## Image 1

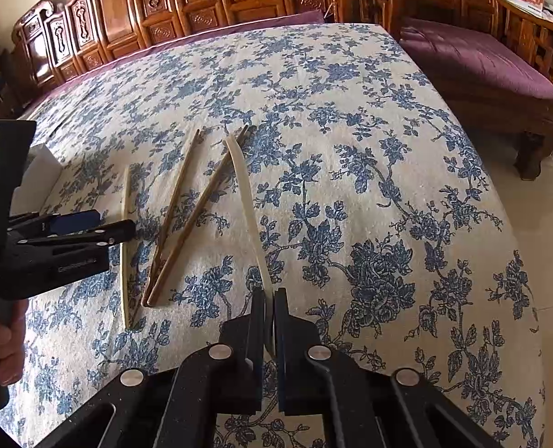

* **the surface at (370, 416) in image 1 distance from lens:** 51 mm.
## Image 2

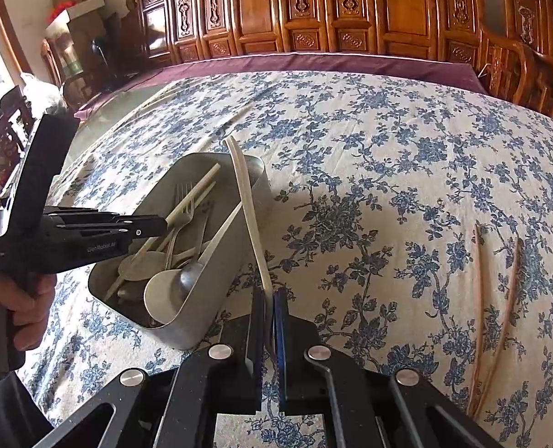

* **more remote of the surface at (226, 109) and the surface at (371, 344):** The surface at (226, 109).
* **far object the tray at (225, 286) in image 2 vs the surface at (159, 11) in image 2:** The surface at (159, 11) in image 2.
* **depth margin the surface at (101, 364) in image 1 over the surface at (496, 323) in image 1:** 23 mm.
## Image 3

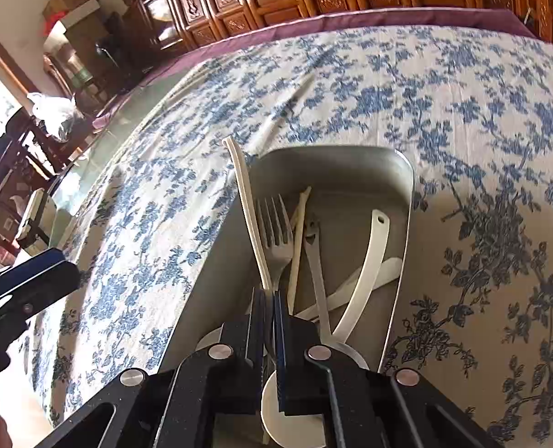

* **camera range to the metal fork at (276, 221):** 228 mm.
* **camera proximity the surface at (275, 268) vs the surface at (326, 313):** The surface at (326, 313).
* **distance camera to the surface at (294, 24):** 932 mm.
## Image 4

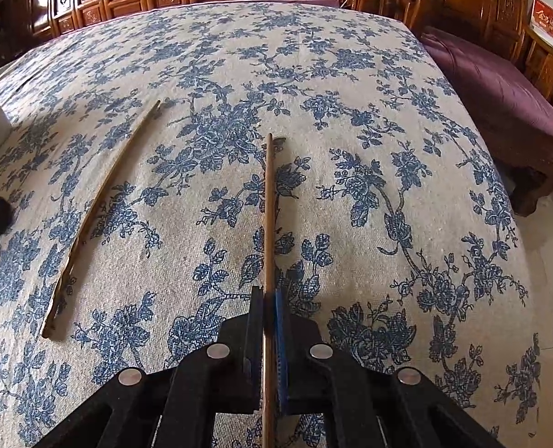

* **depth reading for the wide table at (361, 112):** 215 mm.
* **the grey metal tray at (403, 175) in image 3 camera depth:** 178 mm.
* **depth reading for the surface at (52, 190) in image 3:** 634 mm.
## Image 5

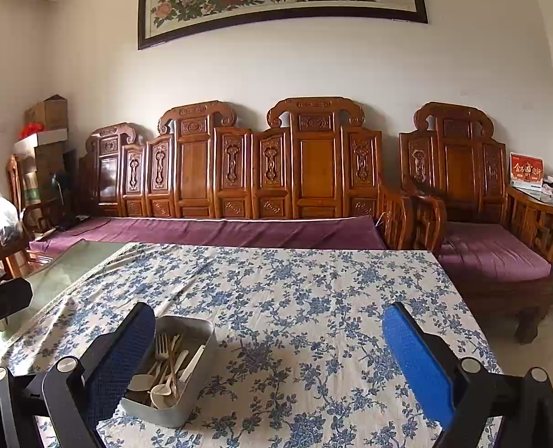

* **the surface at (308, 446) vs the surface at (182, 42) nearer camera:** The surface at (308, 446).
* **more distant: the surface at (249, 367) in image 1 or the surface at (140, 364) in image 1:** The surface at (140, 364) in image 1.
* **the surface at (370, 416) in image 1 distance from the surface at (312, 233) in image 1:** 160 mm.
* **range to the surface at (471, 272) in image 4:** 137 mm.
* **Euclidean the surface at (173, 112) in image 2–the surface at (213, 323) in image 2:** 519 mm.
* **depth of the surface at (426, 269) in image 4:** 138 mm.
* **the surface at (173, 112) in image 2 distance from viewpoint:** 583 mm.
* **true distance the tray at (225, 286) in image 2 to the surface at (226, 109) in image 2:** 401 mm.
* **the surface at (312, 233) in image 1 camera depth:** 207 mm.
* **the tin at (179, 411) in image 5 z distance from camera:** 311 mm.
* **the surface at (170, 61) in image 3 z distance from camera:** 1375 mm.
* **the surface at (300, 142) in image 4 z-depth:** 190 mm.
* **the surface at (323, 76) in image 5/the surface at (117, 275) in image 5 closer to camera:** The surface at (117, 275) in image 5.
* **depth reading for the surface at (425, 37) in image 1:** 633 mm.
